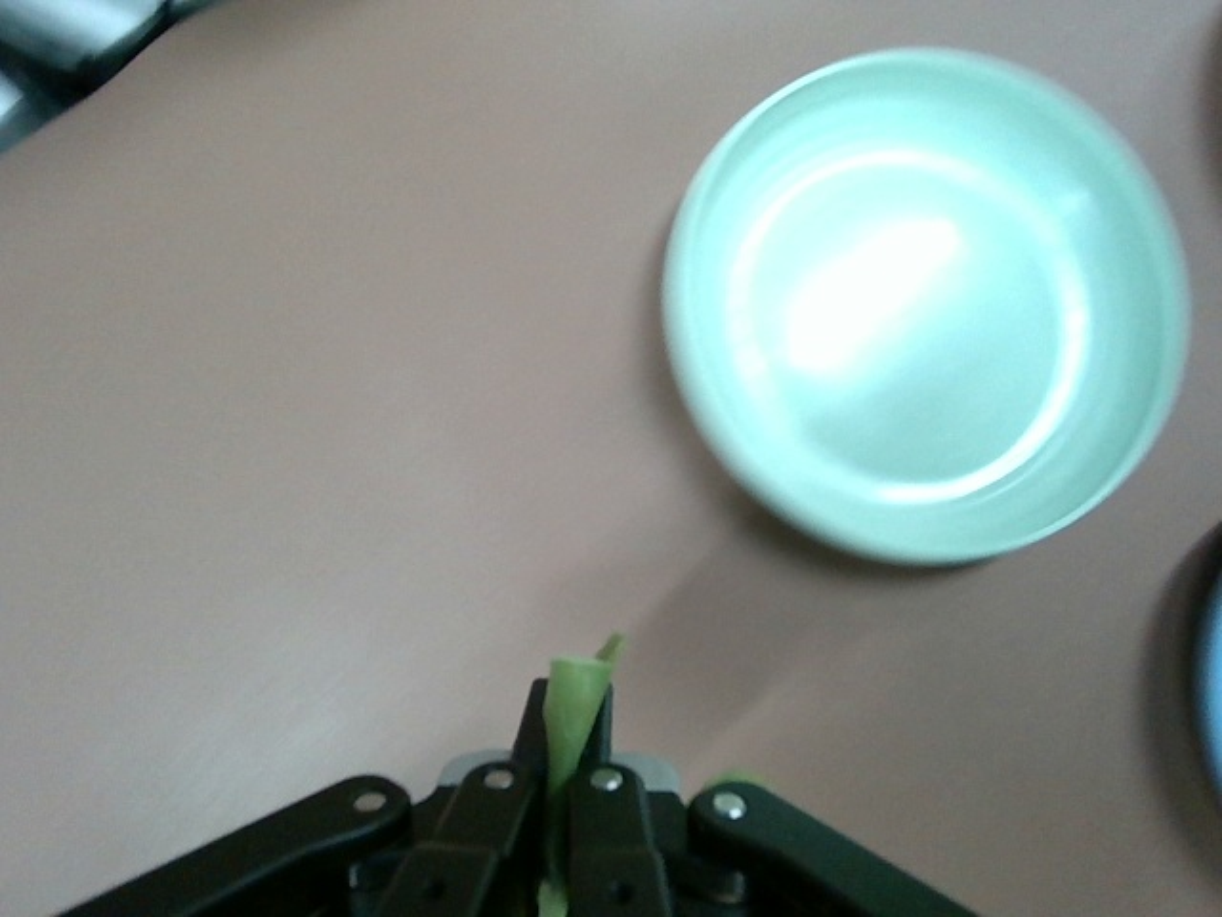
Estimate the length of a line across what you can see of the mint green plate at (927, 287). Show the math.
Actual size ≈ 19.0 cm
Edges: (810, 75), (1041, 536)
Size in pixels = √((1041 - 810)² + (536 - 75)²) = 516 px
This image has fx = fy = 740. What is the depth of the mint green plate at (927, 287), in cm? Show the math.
Depth = focal length · actual size / size in pixels = 740 · 19.0 / 516 = 27.2 cm
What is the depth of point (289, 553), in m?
0.274
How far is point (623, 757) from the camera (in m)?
0.237
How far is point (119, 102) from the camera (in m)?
0.283
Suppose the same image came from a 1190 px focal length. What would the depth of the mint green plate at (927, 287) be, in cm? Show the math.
Depth = focal length · actual size / size in pixels = 1190 · 19.0 / 516 = 43.8 cm
